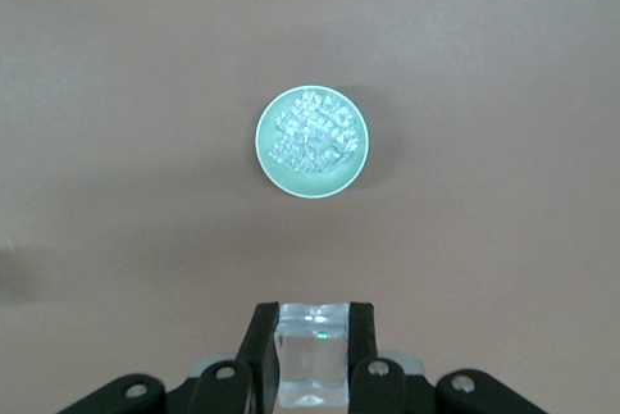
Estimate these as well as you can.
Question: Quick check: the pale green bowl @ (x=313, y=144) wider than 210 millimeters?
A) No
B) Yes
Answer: A

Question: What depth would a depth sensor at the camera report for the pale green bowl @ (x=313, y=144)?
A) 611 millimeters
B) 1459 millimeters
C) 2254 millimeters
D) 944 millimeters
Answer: A

